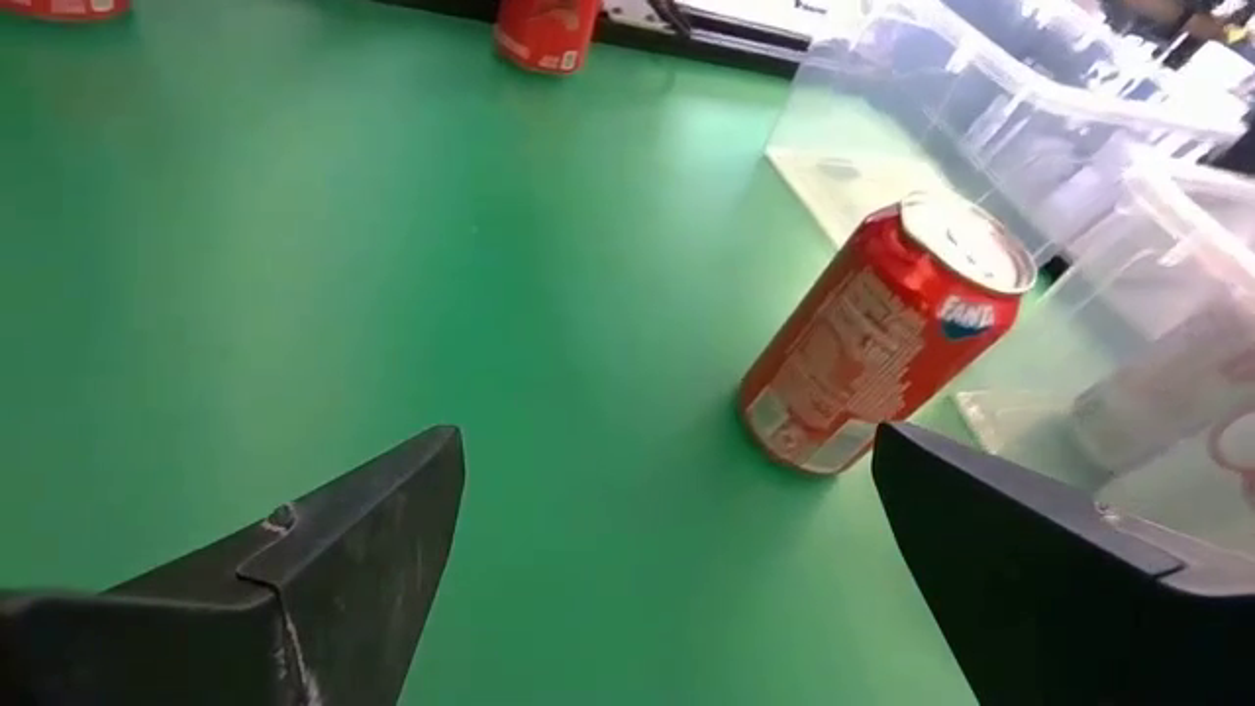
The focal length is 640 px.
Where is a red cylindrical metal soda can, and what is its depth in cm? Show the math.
Location: (542, 32)
Opposite edges: (495, 37), (591, 37)
Size in the image = 591 - 495 = 96 px
Physical size: about 6.7 cm
Depth = focal length * physical size / size in the image = 640 * 6.7 / 96 = 44.7 cm
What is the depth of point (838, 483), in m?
0.301
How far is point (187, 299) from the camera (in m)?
0.245
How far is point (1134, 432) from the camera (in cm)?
27.4
